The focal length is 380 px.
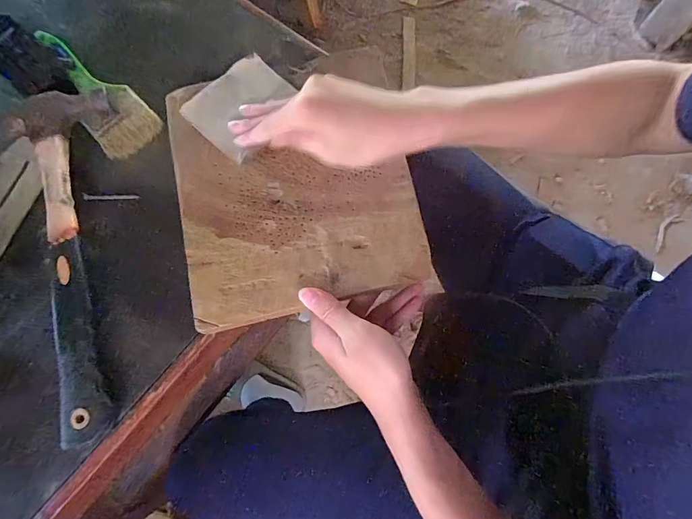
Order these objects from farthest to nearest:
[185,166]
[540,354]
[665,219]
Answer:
1. [665,219]
2. [540,354]
3. [185,166]

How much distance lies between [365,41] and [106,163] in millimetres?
1124

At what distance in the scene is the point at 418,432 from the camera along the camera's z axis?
11.47 inches

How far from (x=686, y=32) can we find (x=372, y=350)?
5.339ft

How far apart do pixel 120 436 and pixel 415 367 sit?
29.1 centimetres

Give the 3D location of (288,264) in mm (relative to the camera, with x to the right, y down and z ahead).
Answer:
(-53, 5, 346)

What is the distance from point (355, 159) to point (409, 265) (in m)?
0.108

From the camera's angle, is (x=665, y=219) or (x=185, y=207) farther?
(x=665, y=219)

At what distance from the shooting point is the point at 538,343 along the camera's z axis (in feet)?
1.353

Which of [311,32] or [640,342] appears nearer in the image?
[640,342]

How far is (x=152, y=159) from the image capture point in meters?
0.395

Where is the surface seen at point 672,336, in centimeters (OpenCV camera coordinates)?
(29.0, 6.9, 33.7)

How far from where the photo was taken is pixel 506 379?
0.406 m

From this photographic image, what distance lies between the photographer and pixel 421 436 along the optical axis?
292 millimetres

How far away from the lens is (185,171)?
36.6 cm

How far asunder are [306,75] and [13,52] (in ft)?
1.015

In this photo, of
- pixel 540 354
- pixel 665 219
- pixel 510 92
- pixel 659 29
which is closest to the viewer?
pixel 510 92

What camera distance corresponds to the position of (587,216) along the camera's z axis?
116.0cm

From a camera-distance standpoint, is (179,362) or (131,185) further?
(131,185)

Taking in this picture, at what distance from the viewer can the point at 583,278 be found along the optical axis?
1.422ft

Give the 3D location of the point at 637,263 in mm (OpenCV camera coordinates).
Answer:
(330, 4, 431)

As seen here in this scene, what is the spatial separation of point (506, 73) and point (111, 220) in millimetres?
1328

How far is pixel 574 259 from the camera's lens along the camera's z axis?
0.449m
